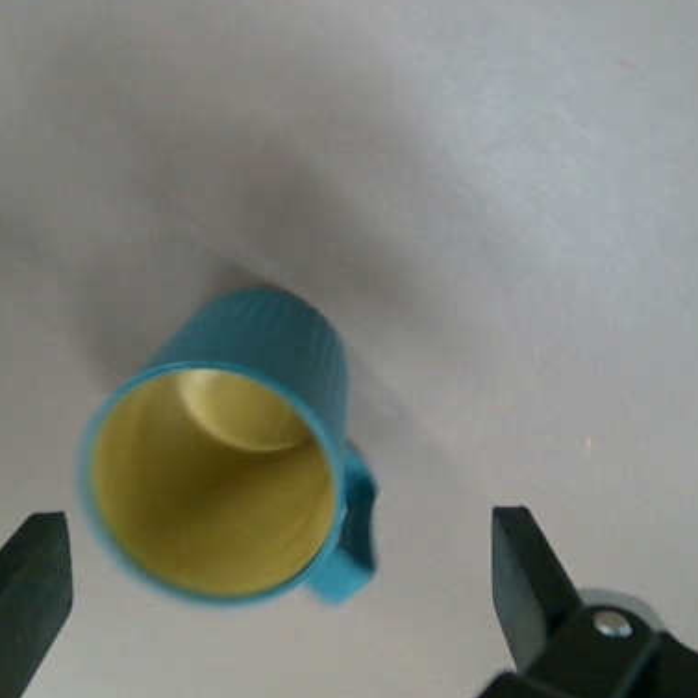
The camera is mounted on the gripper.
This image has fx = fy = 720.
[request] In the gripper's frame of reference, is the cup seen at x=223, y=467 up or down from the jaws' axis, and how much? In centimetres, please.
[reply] 3.6 down
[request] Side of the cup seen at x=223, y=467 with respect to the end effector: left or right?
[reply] left
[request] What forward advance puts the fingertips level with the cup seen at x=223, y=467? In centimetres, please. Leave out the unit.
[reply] 11.7
